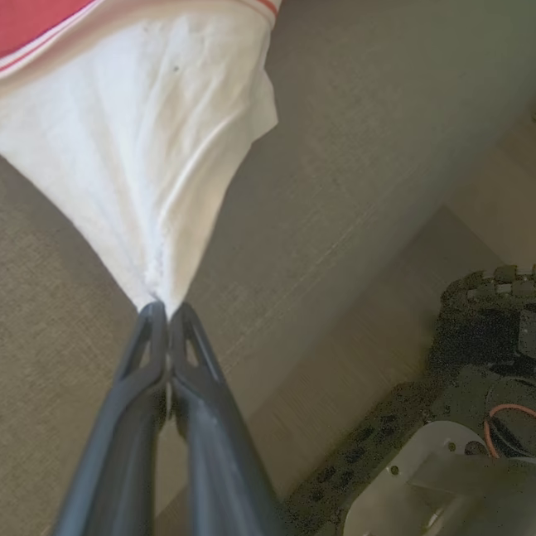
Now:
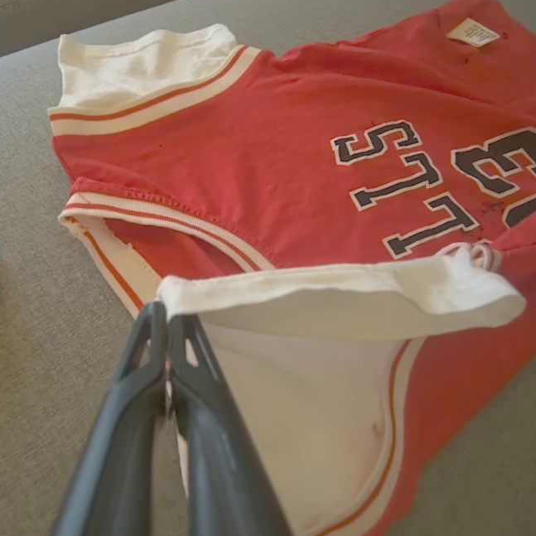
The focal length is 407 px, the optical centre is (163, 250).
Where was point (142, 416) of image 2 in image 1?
on the gripper
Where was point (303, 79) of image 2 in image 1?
out of view
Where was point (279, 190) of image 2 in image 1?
out of view
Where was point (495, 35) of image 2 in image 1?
out of view
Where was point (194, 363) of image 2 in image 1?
on the gripper
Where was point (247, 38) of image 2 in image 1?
out of view
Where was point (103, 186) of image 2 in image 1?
out of view
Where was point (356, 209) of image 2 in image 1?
out of view
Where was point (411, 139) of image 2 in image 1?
out of view
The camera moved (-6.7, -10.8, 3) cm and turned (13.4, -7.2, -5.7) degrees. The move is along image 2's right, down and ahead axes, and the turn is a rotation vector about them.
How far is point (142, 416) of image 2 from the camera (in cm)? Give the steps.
In image 1: it moves with the camera, so can't triangulate
Depth by eye ≈ 7.1 cm
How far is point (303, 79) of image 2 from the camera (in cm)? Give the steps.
In image 1: out of view, so can't triangulate
Depth by eye ≈ 26.9 cm
